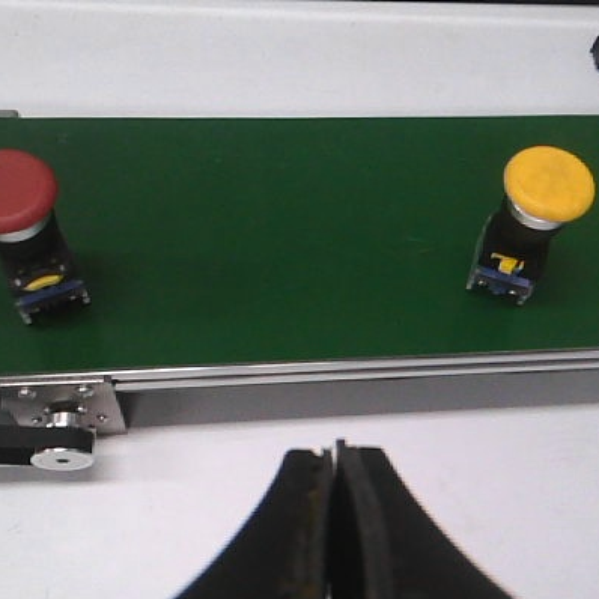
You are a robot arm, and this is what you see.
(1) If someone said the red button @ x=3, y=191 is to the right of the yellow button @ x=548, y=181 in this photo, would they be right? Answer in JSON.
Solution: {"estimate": "no"}
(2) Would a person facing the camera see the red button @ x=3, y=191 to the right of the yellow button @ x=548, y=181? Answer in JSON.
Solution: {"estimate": "yes"}
